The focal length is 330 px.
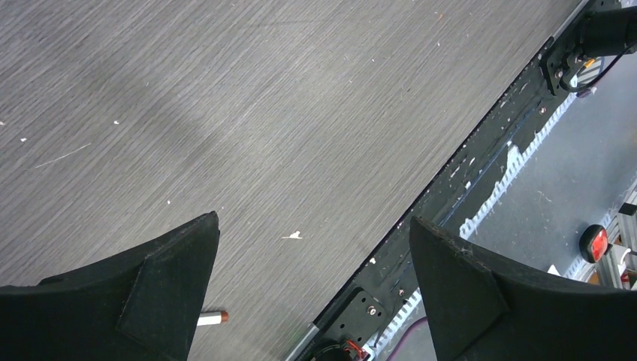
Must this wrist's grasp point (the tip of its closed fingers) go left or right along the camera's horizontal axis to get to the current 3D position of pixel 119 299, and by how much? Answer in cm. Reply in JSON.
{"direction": "left", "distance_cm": 4.6}

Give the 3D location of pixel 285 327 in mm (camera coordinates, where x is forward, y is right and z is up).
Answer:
(362, -36, -162)

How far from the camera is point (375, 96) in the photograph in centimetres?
34.5

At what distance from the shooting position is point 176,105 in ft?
0.842

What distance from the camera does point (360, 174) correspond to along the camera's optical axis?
36.1 centimetres

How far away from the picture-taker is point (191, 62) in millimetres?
254

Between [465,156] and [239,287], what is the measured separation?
0.331 metres

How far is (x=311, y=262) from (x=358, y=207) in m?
0.081

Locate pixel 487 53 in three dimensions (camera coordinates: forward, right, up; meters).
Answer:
(0.412, 0.217, 0.165)

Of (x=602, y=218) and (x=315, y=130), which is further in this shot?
(x=602, y=218)

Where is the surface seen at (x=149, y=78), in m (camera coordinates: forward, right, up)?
(0.243, -0.127, 0.078)

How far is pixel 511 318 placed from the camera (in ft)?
0.217

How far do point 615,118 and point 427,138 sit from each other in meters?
0.497

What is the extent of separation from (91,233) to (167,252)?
19.6 cm

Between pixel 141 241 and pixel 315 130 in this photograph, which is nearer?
pixel 141 241

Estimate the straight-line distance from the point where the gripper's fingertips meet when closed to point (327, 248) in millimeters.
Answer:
222

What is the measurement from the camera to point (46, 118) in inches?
8.67

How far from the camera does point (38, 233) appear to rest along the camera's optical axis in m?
0.233

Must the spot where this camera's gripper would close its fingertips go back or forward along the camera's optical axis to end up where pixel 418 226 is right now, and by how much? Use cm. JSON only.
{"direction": "back", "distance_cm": 1.8}

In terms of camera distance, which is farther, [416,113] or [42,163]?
[416,113]

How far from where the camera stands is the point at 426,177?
0.412m

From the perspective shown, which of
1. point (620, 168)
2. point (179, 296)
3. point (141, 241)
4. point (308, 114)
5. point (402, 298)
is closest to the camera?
point (179, 296)

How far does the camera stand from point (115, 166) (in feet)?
0.807

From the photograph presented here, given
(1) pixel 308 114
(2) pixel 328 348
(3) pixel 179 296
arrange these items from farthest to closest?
(2) pixel 328 348
(1) pixel 308 114
(3) pixel 179 296

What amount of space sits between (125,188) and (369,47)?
0.259 metres

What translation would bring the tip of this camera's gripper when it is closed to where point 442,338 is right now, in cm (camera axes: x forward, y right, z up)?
(-4.3, 4.3, -3.4)

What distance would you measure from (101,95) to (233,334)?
0.251m
